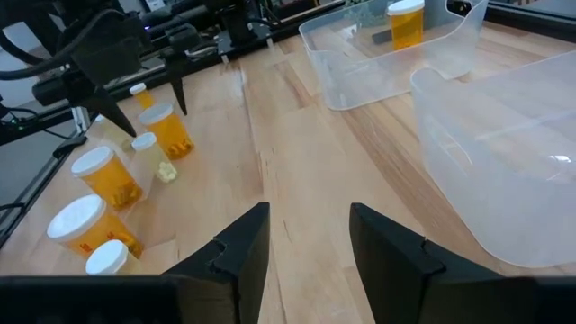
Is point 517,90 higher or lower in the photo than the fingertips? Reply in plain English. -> Point 517,90 is higher in the photo.
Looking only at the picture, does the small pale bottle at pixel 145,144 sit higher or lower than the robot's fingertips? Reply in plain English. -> The small pale bottle at pixel 145,144 is higher in the picture.
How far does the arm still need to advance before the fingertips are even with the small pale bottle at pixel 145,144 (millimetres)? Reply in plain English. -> Along where the gripper points, the separation between its tips and the small pale bottle at pixel 145,144 is 211 mm.
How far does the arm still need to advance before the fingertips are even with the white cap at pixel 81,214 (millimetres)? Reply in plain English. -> Along where the gripper points, the separation between its tips and the white cap at pixel 81,214 is 111 mm.
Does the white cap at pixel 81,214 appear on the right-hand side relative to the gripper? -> no
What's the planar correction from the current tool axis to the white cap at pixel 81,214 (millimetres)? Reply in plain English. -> To line the gripper up with the white cap at pixel 81,214 in its own frame, it should move 179 mm to the left and 67 mm down.
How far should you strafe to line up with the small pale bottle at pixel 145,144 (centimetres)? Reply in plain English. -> To line the gripper up with the small pale bottle at pixel 145,144, it needs to move 16.6 cm to the left.
